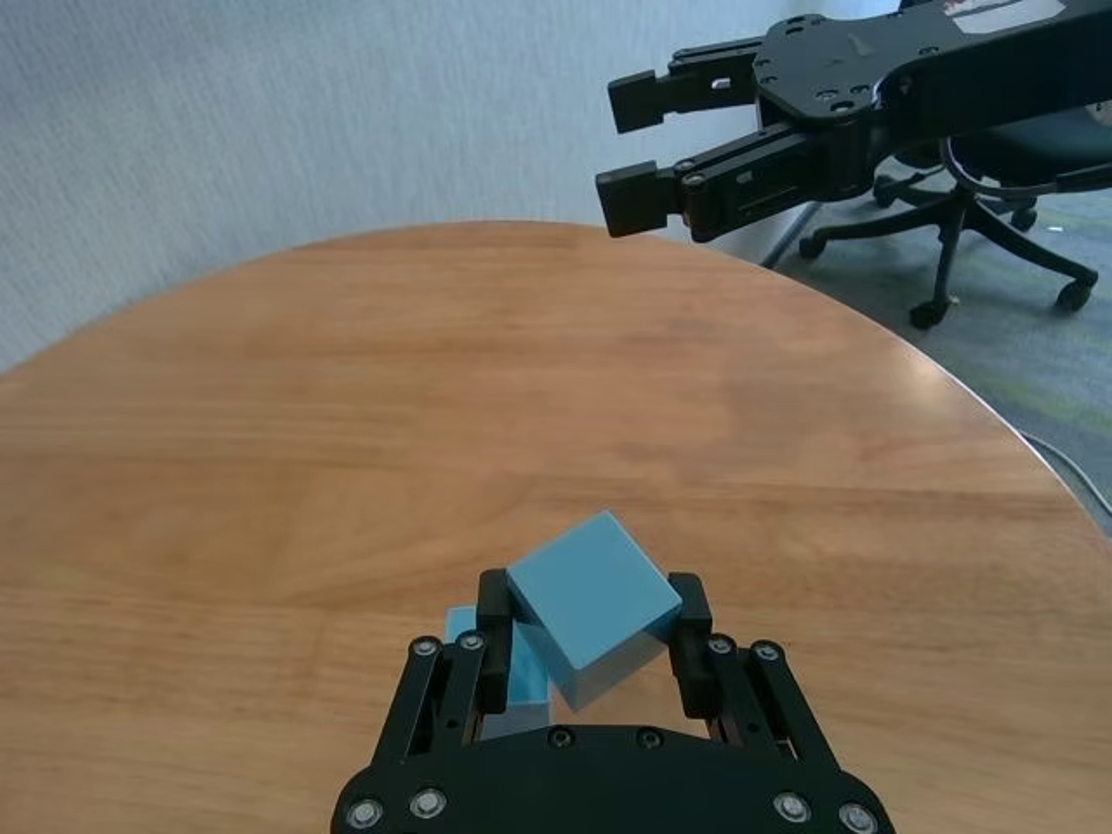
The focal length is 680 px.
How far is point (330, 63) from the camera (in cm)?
50.2
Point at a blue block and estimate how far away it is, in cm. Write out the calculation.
Location: (600, 607)
Edges: (552, 542), (637, 670)
Span in pixels = sqrt((637 - 552)**2 + (670 - 542)**2) = 154 px
Physical span ~ 3.8 cm
Distance = focal length * physical span / span in pixels = 680 * 3.8 / 154 = 16.8 cm
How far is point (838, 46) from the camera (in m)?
0.204
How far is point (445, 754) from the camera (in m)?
0.104
